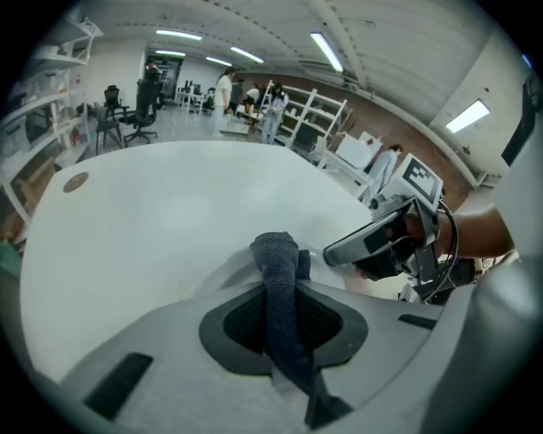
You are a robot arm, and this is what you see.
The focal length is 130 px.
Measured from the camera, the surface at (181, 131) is two thousand two hundred sixty-seven millimetres away.
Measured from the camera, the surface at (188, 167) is two hundred eleven millimetres away.
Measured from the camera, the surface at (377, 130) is two thousand seven hundred fifty-two millimetres away.
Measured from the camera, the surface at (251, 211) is two hundred nine millimetres away.
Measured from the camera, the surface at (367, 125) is two thousand eight hundred seventy-five millimetres away.
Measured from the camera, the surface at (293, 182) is three hundred forty-five millimetres away.
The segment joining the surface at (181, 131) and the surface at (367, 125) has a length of five thousand forty-two millimetres.
